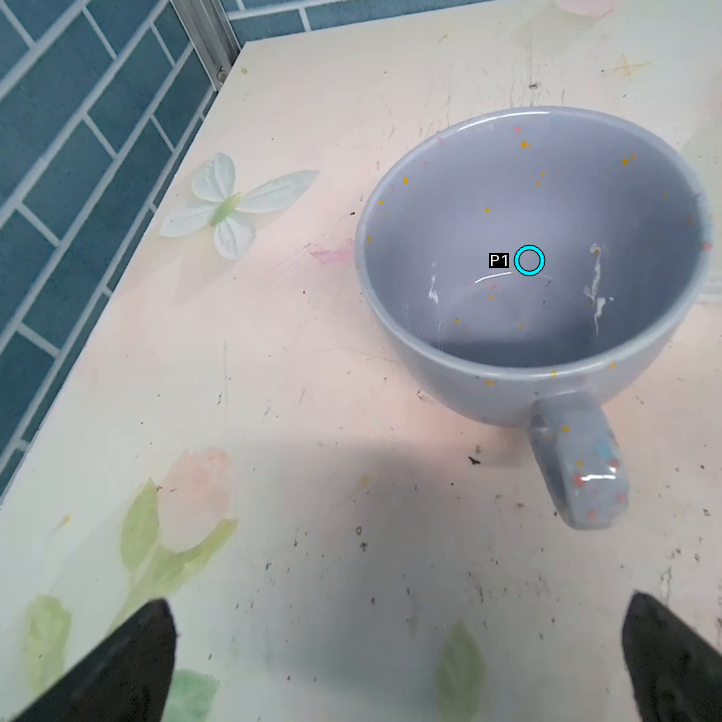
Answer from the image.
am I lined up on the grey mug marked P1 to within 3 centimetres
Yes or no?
No
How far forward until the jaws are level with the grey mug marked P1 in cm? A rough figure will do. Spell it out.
Sixteen centimetres
